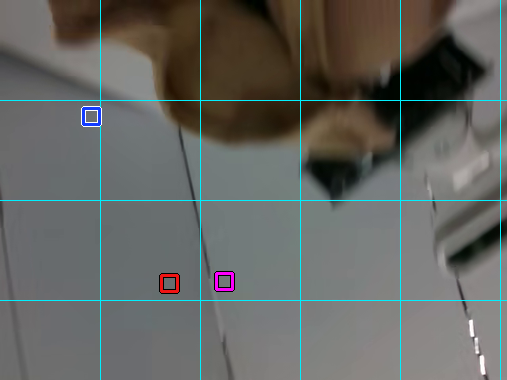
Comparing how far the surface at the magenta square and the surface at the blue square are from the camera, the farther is the surface at the magenta square.
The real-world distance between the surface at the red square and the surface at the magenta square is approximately 5.0 inches.
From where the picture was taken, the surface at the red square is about 29.7 inches away.
